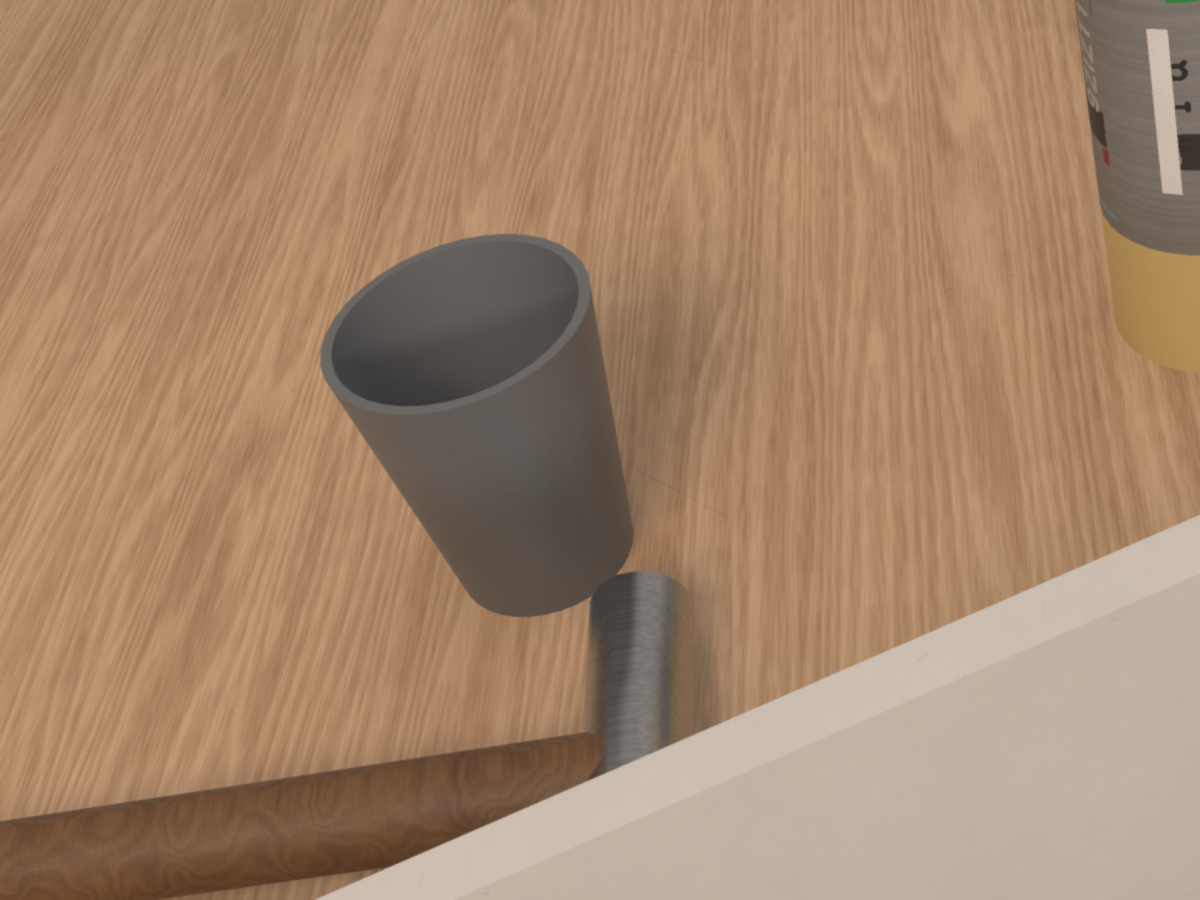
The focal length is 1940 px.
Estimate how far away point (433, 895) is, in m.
0.304
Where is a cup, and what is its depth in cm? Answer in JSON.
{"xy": [506, 445], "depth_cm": 47.2}
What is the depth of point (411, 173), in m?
0.713
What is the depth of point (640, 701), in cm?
45.2
